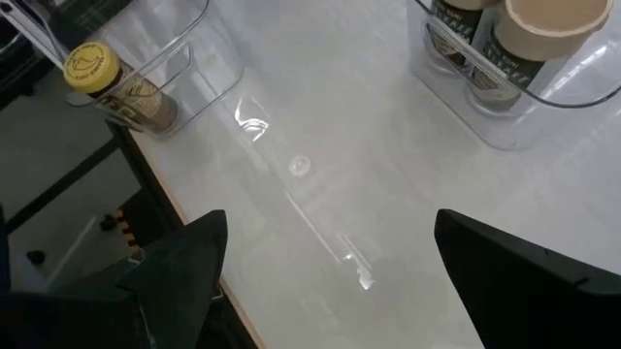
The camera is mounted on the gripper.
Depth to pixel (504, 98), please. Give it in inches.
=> About 10.1 inches
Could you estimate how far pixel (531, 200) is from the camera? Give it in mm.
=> About 271 millimetres
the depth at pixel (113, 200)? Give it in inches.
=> About 57.3 inches
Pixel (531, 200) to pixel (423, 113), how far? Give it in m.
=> About 0.123 metres
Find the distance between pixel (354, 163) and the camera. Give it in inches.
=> About 12.6 inches
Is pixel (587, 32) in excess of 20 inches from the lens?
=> Nope
